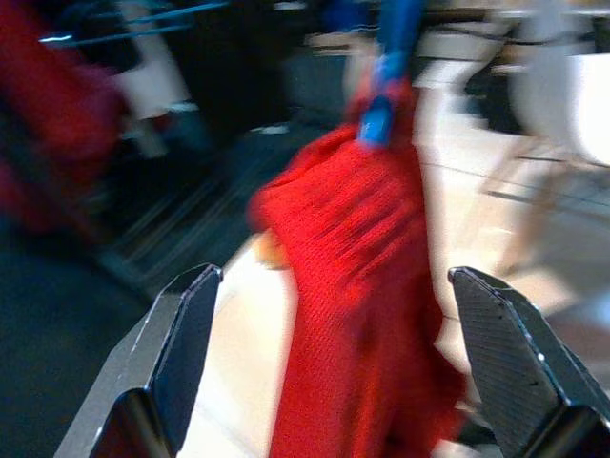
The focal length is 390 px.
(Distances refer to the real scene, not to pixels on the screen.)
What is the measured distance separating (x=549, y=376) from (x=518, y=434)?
0.050 ft

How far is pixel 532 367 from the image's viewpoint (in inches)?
2.79

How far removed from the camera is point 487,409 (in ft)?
0.27

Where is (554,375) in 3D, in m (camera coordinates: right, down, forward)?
(0.042, 0.025, 0.066)

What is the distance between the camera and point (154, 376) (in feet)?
0.22

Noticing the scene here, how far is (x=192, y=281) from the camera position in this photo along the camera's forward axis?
8.9 centimetres

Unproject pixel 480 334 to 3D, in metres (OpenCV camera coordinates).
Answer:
(0.040, 0.025, 0.090)

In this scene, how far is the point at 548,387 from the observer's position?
66 mm

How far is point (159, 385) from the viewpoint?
6.8 cm

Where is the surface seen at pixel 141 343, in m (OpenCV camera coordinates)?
(-0.032, 0.022, 0.073)

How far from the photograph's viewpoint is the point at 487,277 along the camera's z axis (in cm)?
10.3

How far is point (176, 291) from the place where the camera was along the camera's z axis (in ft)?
0.28

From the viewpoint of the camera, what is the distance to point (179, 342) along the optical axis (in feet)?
0.25
